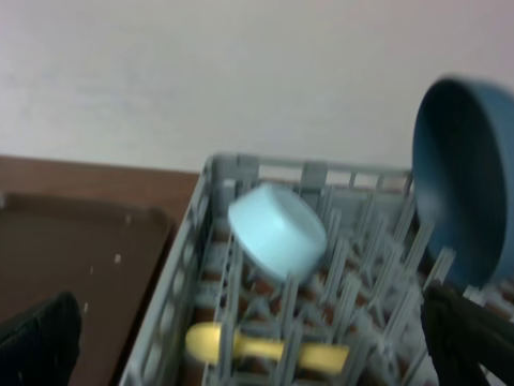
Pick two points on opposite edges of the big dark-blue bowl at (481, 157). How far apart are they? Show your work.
Real size ≈ 16.3 cm
Edges: (476, 80), (493, 281)
Size in the image = √((493 − 476)² + (281 − 80)²) = 202 px
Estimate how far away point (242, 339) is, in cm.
32.0
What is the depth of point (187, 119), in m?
0.588
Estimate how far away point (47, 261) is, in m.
0.424
